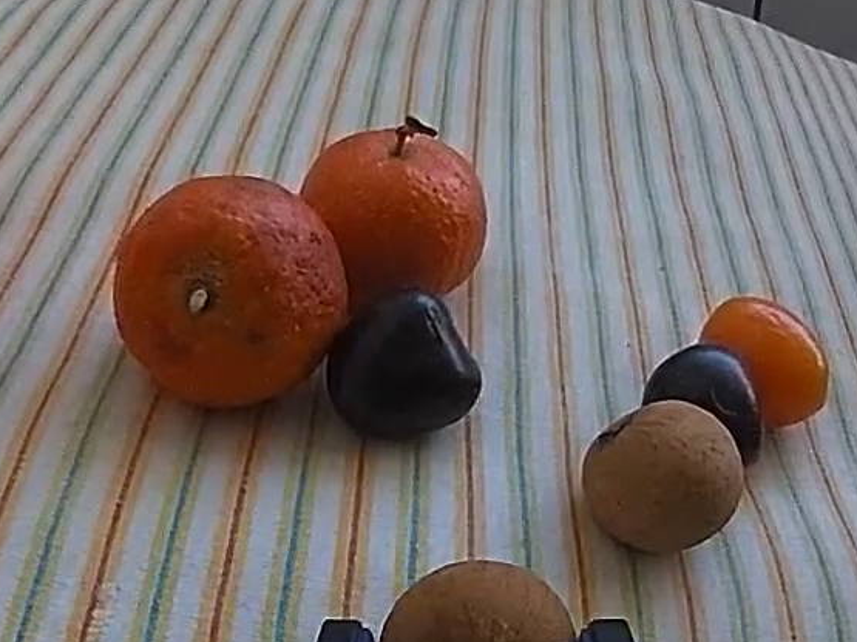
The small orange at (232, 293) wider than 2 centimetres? Yes
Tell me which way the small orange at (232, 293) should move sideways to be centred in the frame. Right
